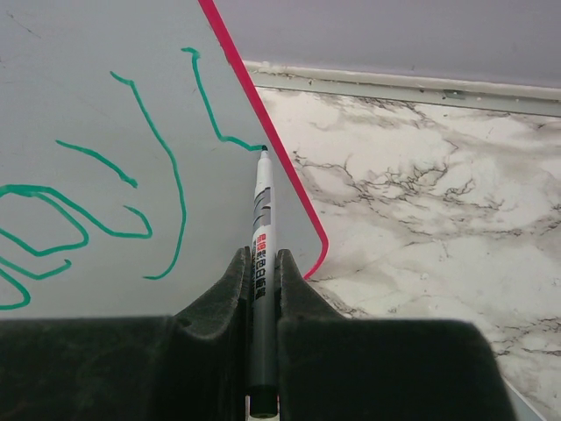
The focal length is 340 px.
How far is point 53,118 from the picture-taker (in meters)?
0.129

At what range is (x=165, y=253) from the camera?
18.9cm

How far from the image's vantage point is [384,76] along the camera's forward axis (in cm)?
37.7

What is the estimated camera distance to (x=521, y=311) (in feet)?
0.884

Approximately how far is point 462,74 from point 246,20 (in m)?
0.241

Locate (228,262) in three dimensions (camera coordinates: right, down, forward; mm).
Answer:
(-35, 32, 219)

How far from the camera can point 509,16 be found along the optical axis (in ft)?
0.986

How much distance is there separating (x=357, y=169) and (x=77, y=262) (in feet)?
0.826

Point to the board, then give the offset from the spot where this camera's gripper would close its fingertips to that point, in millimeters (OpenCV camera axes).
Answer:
[88,105], offset (-70, -62, -16)

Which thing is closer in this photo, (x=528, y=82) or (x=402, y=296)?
(x=402, y=296)

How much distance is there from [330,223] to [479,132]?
0.177 m

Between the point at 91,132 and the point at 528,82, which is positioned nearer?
the point at 91,132

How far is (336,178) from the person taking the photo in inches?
13.19

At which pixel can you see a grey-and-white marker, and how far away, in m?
[261,255], 0.133 m

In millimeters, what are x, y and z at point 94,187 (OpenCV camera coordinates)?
(-83, -11, 150)

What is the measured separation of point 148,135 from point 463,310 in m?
0.265

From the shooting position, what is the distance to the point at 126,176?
0.156 m

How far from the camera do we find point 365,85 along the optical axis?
1.243ft

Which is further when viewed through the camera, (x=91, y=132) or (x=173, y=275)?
(x=173, y=275)
